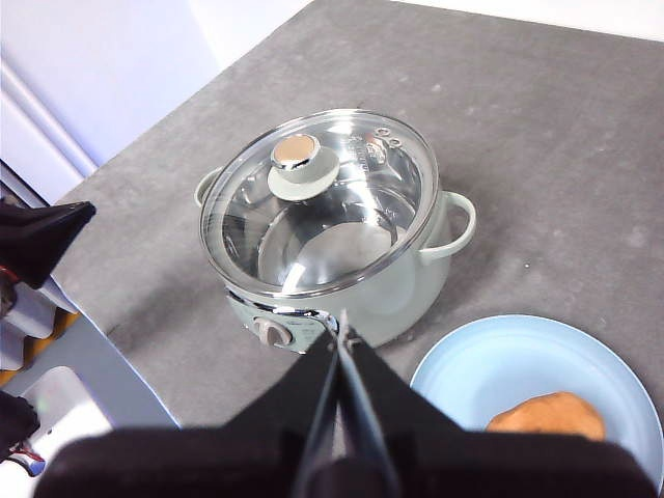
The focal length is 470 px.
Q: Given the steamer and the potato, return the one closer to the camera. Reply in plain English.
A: From the camera's viewpoint, the closer of the steamer and the potato is the potato.
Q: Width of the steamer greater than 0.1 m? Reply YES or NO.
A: YES
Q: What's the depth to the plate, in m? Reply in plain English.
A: The camera sees the plate at a depth of 0.443 m.
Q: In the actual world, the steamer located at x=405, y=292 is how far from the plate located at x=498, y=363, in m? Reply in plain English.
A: In the real scene, the steamer and the plate are separated by 0.112 m, point to point.
